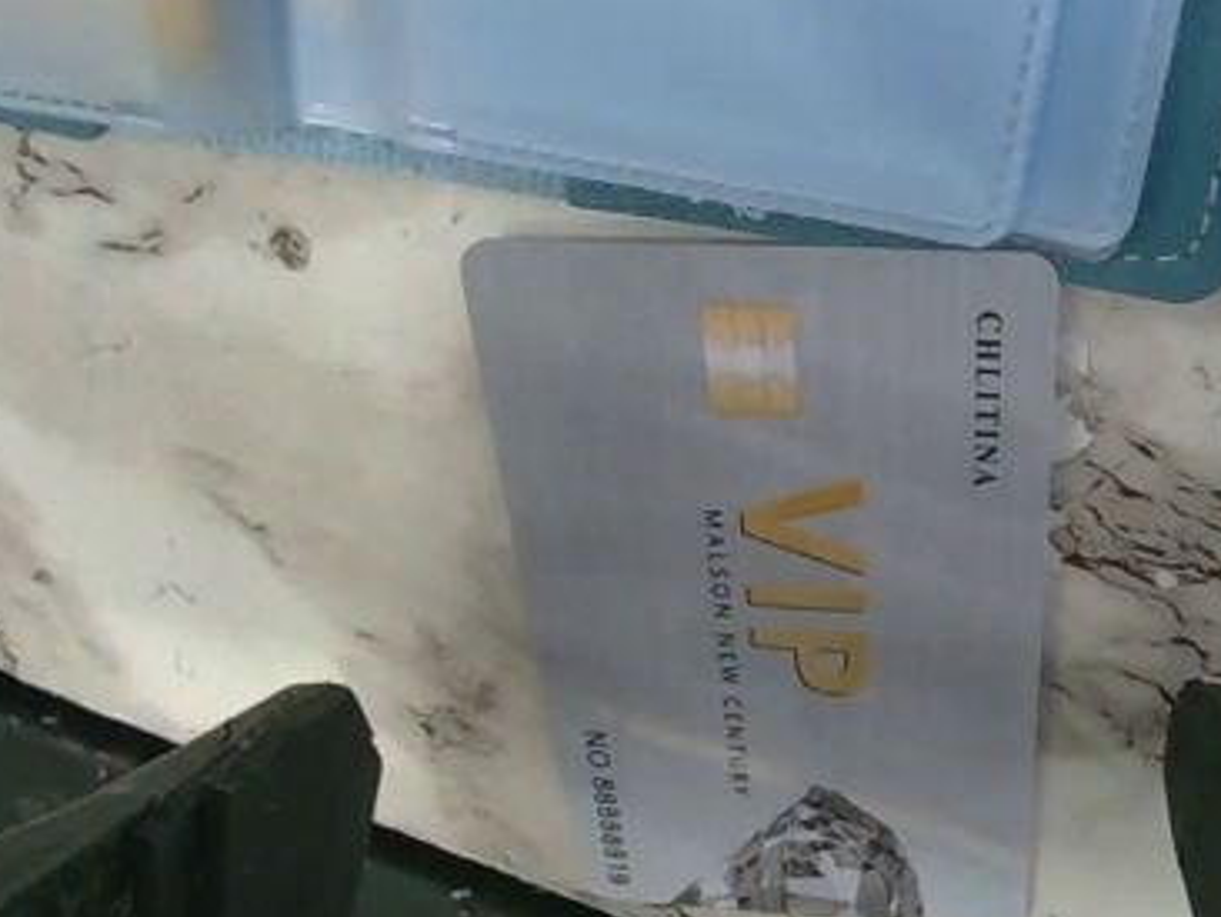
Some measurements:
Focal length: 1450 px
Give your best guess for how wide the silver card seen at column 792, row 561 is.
5.6 centimeters
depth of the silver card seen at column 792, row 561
14.9 centimeters
